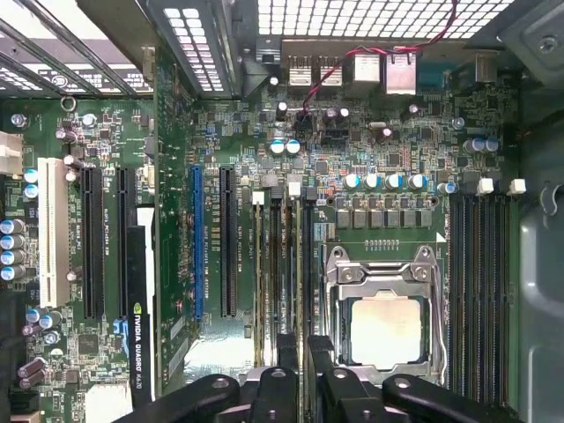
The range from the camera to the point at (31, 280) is twenty-one centimetres.
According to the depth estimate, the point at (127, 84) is nineteen centimetres from the camera.
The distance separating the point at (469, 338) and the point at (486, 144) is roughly twelve centimetres.
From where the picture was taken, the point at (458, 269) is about twenty-two centimetres away.
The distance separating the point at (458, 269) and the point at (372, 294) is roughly six centimetres.
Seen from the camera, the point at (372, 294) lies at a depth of twenty-one centimetres.
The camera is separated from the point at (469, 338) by twenty-two centimetres.
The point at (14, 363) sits twenty centimetres from the camera.
